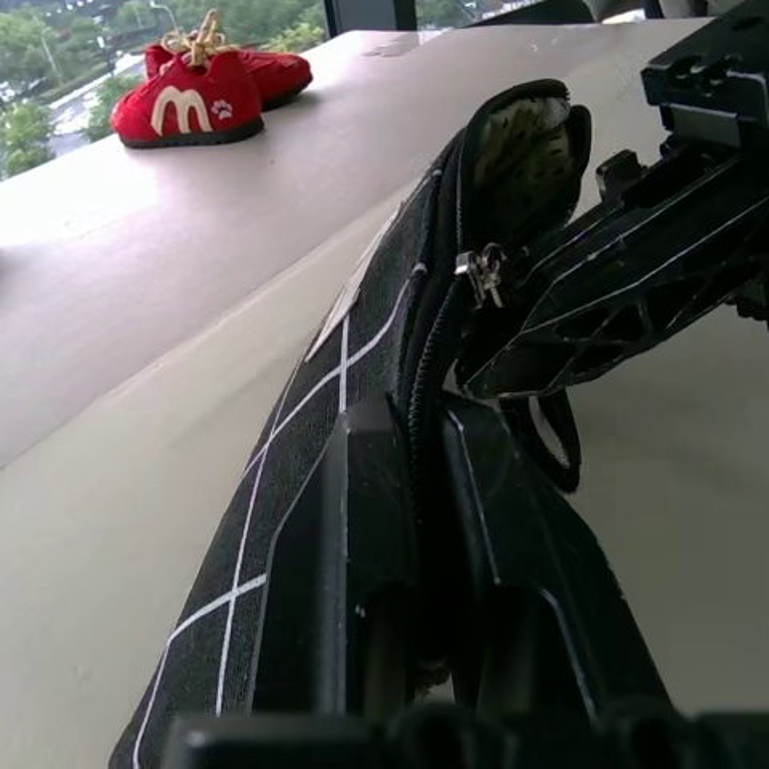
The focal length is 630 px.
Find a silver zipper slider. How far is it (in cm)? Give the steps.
Location: (484, 265)
Endpoints: (480, 252), (480, 305)
Size in pixels = 305 - 252 = 53 px
Physical size ≈ 1.0 cm
Depth = focal length × physical size / size in pixels = 630 × 1.0 / 53 = 11.9 cm
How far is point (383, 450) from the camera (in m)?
0.074
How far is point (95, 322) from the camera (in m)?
0.309
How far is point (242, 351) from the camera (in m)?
0.269
